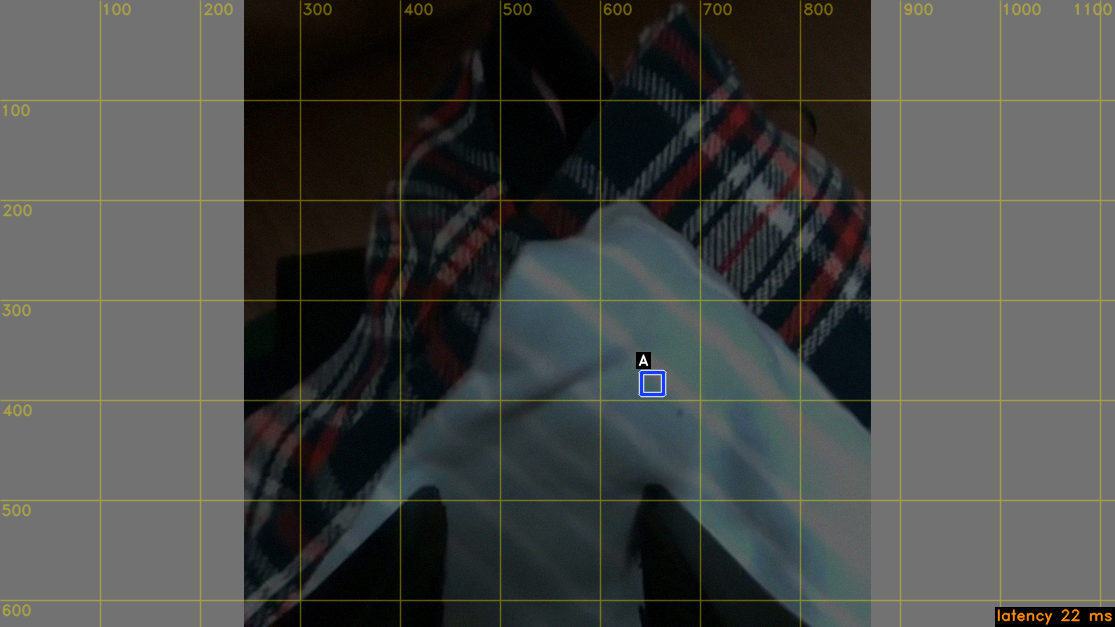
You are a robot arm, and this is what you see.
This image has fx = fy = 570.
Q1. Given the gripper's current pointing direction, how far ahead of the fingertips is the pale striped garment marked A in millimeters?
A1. 6 millimetres

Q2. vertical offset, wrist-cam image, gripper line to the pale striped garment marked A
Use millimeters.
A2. Up 22 millimetres

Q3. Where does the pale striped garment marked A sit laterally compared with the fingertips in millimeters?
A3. Right 17 millimetres

